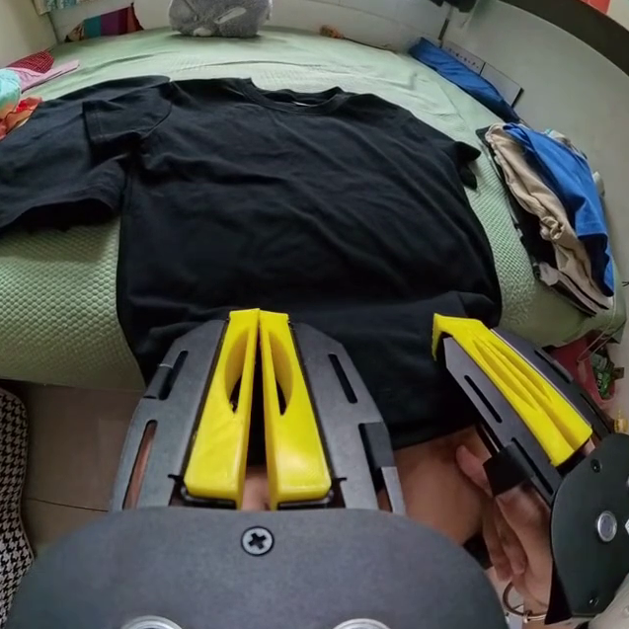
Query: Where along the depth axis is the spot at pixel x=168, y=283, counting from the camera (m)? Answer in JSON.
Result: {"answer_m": 0.248}
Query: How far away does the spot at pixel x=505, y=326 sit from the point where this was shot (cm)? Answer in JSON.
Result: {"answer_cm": 38.8}
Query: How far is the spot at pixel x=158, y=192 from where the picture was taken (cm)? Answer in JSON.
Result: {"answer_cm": 28.5}
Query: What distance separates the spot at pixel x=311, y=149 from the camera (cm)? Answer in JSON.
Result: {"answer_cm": 38.9}
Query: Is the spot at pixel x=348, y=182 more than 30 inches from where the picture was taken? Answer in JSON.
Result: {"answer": false}
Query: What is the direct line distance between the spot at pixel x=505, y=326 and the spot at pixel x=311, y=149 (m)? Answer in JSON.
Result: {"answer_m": 0.401}
